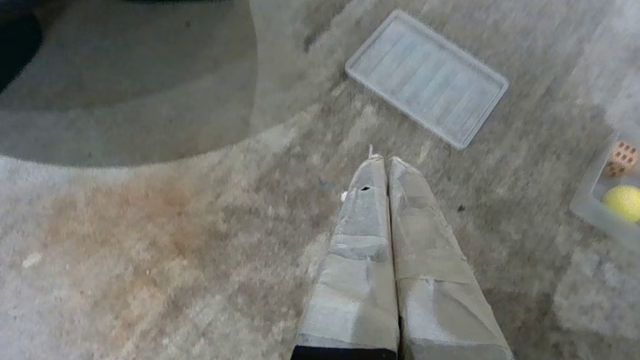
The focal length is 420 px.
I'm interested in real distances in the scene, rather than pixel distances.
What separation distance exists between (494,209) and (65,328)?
70.1cm

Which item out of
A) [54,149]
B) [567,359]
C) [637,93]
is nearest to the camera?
[567,359]

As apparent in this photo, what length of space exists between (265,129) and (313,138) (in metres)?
0.09

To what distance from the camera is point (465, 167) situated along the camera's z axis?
0.73 m

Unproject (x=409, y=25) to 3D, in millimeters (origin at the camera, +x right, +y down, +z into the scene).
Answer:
(179, -307, 824)

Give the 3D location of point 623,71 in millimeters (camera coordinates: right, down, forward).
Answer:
(619, -222, 811)

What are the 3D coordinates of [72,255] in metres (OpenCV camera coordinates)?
(-0.381, 0.117, 0.660)

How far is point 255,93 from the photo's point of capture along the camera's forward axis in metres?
0.77

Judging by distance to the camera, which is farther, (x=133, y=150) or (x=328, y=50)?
(x=328, y=50)

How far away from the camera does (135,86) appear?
30.13 inches

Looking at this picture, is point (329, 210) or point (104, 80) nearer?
point (329, 210)

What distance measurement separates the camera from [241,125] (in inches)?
29.27

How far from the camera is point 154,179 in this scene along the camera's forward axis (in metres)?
0.71

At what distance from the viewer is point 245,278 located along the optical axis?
2.138ft

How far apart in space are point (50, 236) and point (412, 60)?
2.262 feet

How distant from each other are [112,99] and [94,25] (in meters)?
0.17

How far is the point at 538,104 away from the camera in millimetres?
777

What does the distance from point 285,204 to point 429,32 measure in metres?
0.45

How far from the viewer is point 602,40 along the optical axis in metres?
0.84

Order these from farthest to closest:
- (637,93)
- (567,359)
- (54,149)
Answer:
(637,93) > (54,149) > (567,359)

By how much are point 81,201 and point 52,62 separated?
10.91 inches

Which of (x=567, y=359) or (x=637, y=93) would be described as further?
(x=637, y=93)

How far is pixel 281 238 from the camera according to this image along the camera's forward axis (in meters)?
0.68
